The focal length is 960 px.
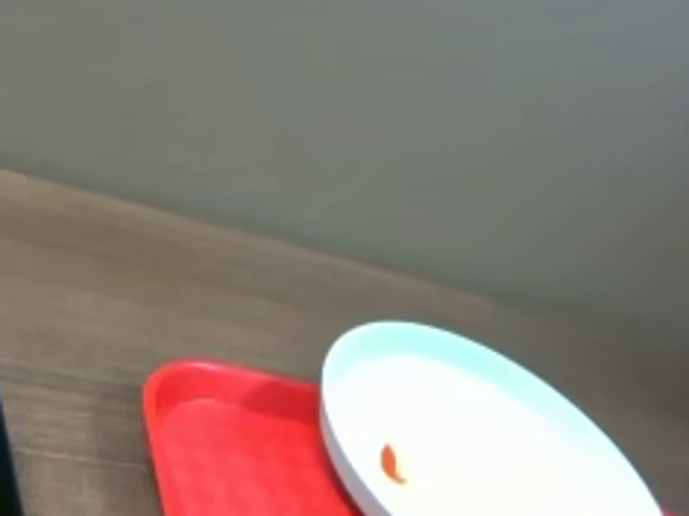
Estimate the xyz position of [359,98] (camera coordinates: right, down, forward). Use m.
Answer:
(0.006, -0.106, 0.659)

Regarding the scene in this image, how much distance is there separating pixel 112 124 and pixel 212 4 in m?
0.097

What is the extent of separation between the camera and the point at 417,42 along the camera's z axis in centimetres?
65.2

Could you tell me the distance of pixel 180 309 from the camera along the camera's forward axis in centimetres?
53.0

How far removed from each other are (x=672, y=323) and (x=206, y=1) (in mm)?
501

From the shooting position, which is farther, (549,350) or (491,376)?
(549,350)

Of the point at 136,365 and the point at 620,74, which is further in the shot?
the point at 620,74

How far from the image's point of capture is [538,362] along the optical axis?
2.317 ft

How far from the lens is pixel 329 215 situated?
0.699m

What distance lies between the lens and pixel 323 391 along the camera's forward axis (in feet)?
1.463

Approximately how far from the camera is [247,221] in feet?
2.221

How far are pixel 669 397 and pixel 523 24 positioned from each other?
0.966 feet

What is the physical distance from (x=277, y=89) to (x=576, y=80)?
21.3cm

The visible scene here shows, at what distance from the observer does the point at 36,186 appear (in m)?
0.583

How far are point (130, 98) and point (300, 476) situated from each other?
28.3 cm

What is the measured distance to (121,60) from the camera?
58.4cm

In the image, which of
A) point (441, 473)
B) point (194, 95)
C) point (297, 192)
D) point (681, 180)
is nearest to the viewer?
point (441, 473)

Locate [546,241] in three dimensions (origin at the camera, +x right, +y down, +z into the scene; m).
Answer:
(0.147, -0.011, 0.780)

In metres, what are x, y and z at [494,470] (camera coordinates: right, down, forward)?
(0.072, 0.108, 0.506)

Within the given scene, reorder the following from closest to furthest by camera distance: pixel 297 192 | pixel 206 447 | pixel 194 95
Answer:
pixel 206 447 < pixel 194 95 < pixel 297 192

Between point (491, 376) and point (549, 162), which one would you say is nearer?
point (491, 376)

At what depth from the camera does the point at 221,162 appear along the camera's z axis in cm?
64.7

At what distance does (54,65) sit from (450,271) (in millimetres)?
343
